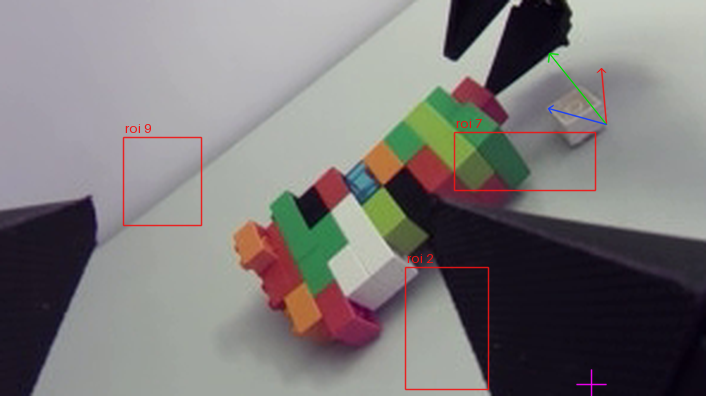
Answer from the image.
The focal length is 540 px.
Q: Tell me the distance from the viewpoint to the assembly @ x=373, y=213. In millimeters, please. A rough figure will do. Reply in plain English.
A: About 350 millimeters.
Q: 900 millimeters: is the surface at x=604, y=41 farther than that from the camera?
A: no
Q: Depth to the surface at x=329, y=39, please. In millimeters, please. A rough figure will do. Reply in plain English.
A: The camera is 743 millimeters from the surface at x=329, y=39.
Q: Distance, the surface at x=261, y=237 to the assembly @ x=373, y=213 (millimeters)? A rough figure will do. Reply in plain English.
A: Just about 86 millimeters.
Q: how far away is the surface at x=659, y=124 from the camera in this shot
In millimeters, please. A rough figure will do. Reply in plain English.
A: I'd estimate 329 millimeters.
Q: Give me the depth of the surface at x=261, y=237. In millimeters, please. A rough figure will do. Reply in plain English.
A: Depth: 383 millimeters.
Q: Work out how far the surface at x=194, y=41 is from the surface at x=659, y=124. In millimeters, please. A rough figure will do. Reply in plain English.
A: Straight line: 548 millimeters.
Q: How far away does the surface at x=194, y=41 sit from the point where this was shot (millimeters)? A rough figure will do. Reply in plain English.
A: Close to 650 millimeters.
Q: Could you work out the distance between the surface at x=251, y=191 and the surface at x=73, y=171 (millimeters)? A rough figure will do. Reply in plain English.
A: It comes to 252 millimeters.
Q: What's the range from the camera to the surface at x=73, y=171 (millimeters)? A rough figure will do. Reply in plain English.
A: It's 627 millimeters away.
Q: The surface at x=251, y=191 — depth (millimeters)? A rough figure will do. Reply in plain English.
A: Maybe 575 millimeters.
